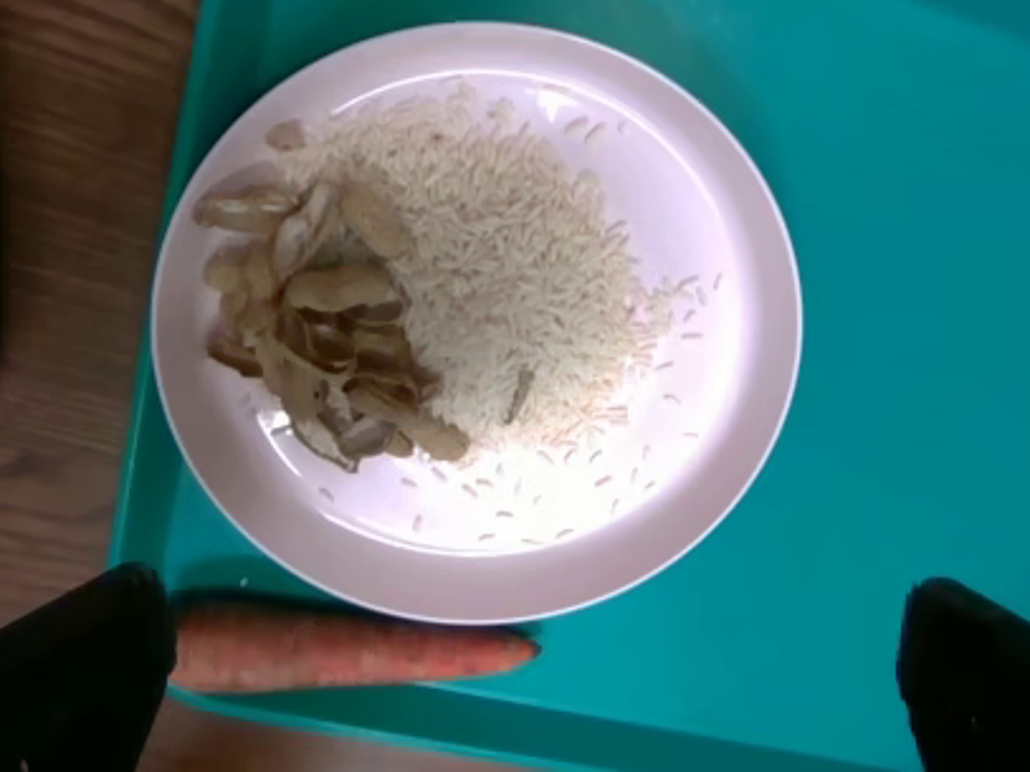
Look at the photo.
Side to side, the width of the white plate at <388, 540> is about 18 cm.
